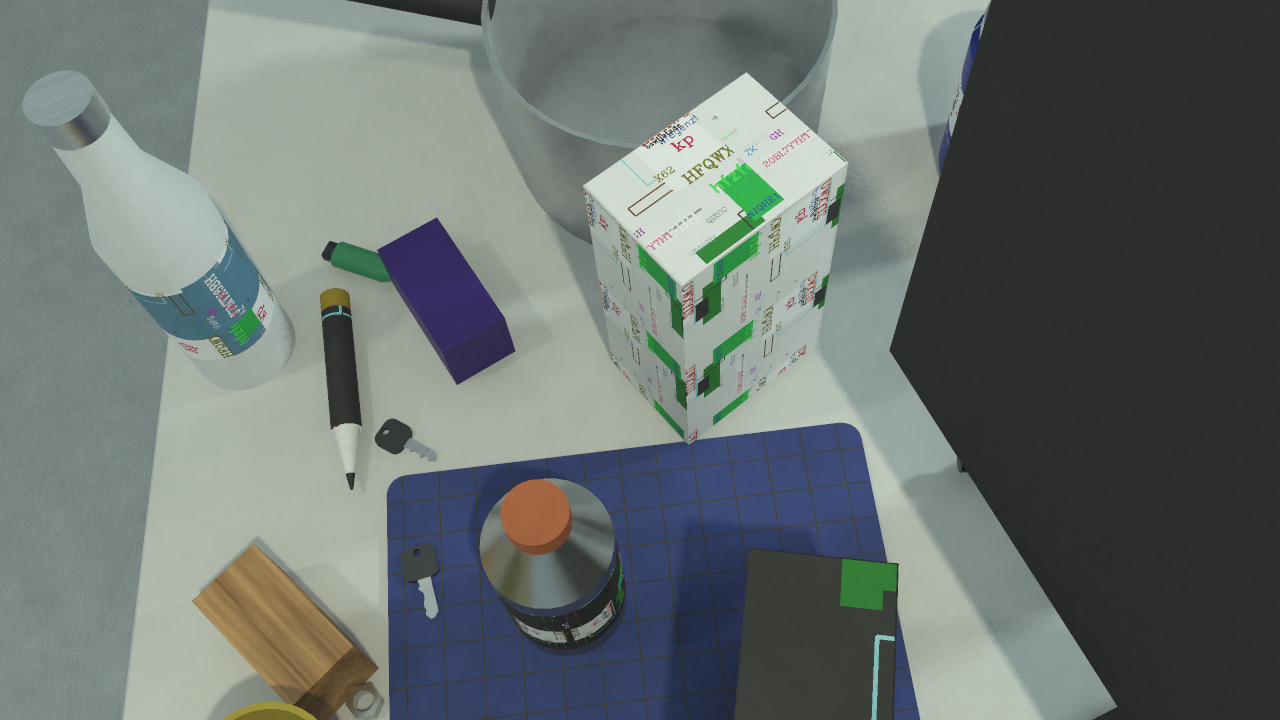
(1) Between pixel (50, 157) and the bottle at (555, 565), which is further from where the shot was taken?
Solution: pixel (50, 157)
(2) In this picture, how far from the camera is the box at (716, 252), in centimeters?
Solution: ~51.6cm
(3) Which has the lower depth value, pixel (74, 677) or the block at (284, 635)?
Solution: the block at (284, 635)
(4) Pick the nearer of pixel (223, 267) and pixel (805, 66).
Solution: pixel (223, 267)
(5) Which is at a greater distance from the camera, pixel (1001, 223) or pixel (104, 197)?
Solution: pixel (104, 197)
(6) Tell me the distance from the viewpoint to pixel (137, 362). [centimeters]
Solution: ~157.4cm
